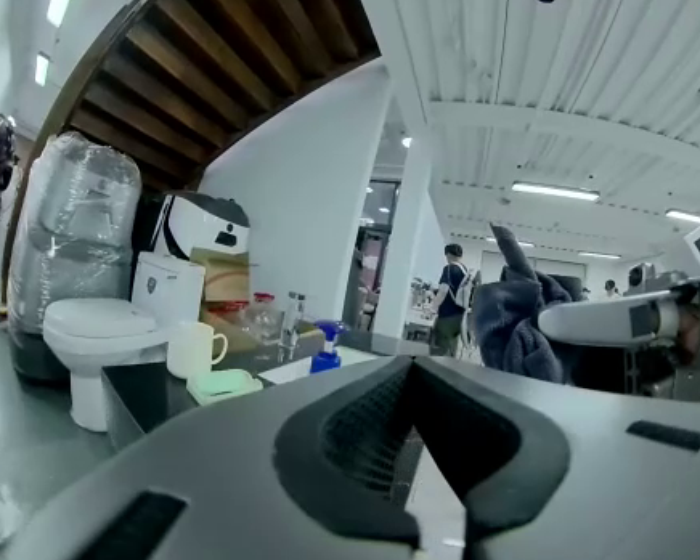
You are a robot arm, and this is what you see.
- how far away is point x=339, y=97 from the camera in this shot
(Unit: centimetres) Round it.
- It's 162 cm away.
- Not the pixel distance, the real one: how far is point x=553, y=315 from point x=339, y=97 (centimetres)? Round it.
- roughly 211 cm
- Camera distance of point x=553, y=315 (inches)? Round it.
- Maybe 5 in.
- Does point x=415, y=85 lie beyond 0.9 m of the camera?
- Yes
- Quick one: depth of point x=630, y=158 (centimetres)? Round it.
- 133 cm from the camera.
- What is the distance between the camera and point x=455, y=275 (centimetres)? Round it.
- Maybe 244 cm.
